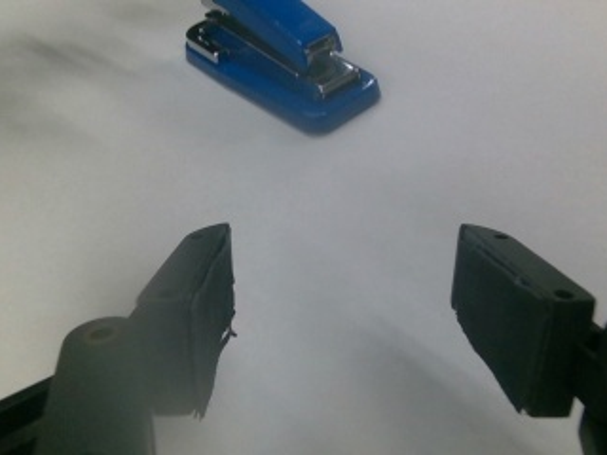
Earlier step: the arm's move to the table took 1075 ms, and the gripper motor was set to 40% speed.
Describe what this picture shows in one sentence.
A blue stapler rests on a plain white surface, with the two dark jaws of a gripper in the foreground.
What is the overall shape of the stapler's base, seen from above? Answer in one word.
Elongated
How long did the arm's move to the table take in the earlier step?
1075 ms
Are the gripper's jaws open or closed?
Open, with a gap between them
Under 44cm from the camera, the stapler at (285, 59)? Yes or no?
yes
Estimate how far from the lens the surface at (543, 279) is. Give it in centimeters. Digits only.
7.2
